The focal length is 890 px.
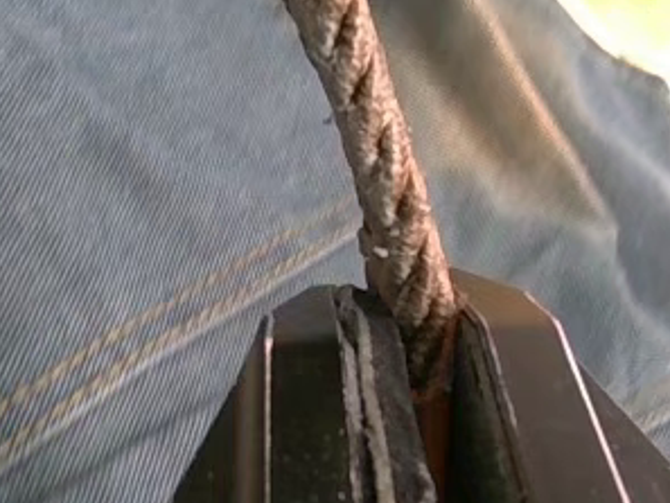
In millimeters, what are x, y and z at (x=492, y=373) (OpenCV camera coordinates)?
(13, 10, 73)

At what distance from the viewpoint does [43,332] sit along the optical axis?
160 mm

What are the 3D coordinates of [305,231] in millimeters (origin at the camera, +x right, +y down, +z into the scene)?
(-8, -5, 225)

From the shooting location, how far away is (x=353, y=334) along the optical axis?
0.259 ft

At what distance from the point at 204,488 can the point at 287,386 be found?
0.011 metres

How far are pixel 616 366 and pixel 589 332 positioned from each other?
0.014m

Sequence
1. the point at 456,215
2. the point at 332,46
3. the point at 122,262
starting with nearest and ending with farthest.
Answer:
1. the point at 332,46
2. the point at 122,262
3. the point at 456,215

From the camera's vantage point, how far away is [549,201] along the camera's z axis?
0.998 ft

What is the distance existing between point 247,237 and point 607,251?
6.04 inches

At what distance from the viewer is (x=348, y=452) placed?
0.064m

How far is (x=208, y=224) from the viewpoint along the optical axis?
0.205 m

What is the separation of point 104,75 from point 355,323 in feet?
0.500

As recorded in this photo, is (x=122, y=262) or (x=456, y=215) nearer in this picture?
(x=122, y=262)

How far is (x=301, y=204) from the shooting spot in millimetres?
231

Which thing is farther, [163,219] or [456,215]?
[456,215]

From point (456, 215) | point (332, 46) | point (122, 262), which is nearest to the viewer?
point (332, 46)

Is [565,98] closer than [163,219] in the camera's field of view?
No

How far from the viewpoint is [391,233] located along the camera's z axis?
0.266ft

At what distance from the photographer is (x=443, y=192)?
27.8cm

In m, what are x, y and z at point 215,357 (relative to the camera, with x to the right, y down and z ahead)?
(-0.025, 0.022, 0.183)

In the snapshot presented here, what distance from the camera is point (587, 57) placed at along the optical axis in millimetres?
392

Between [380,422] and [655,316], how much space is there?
0.255 metres
